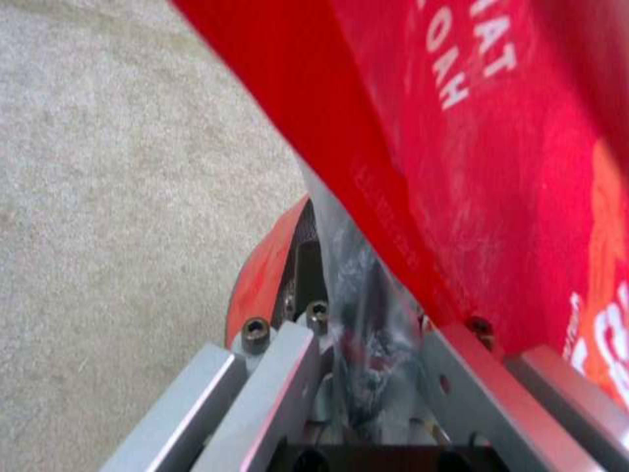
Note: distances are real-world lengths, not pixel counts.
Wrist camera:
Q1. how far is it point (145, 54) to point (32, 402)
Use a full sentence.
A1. The vector from point (145, 54) to point (32, 402) has a length of 43.8 centimeters.

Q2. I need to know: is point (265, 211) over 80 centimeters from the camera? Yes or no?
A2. no

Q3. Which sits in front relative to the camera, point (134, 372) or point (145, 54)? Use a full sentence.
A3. Of point (134, 372) and point (145, 54), the one in front from the camera's view is point (134, 372).

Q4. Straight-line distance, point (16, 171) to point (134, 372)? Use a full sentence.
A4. Point (16, 171) and point (134, 372) are 23.7 centimeters apart.

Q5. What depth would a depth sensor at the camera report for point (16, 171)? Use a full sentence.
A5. The range from the camera to point (16, 171) is 38.9 centimeters.

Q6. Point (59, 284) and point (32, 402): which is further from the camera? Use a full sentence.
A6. Comparing how far point (59, 284) and point (32, 402) are from the camera, the farther is point (59, 284).

